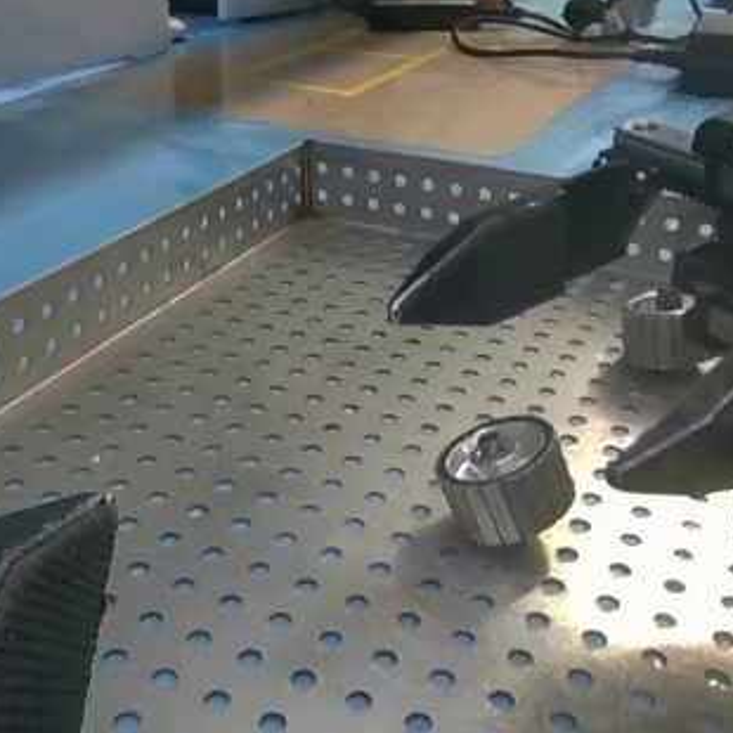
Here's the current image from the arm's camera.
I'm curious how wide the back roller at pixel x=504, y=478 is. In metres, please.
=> Just about 0.034 metres.
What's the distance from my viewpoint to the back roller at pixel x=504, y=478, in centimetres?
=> About 25.4 centimetres from the camera.
